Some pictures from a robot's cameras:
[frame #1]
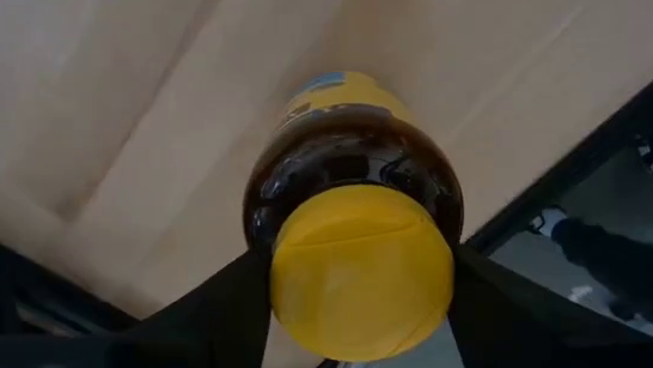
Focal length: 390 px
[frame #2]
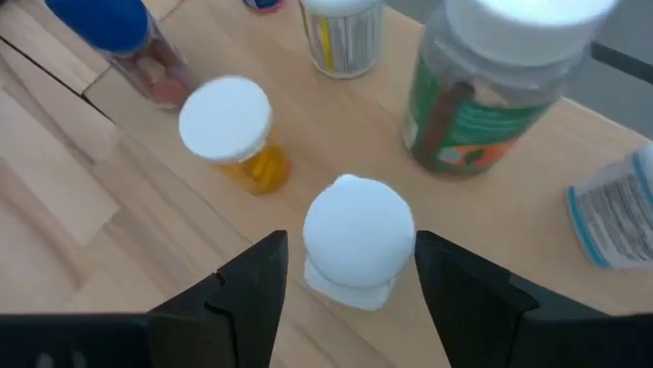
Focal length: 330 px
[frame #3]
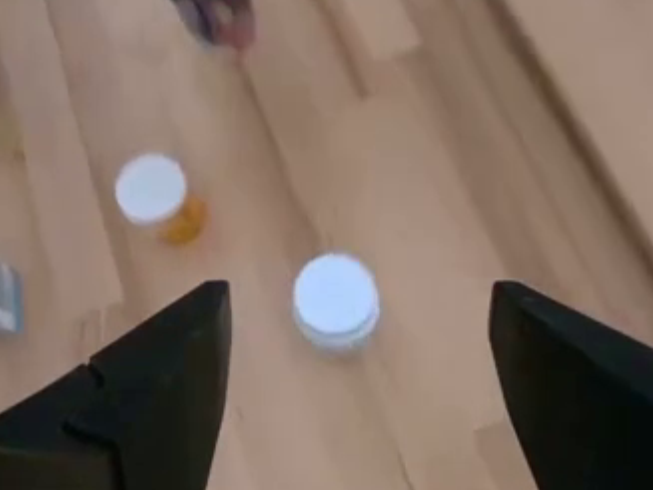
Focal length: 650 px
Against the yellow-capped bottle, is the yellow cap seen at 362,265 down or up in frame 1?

down

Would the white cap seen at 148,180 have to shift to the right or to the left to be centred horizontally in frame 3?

right

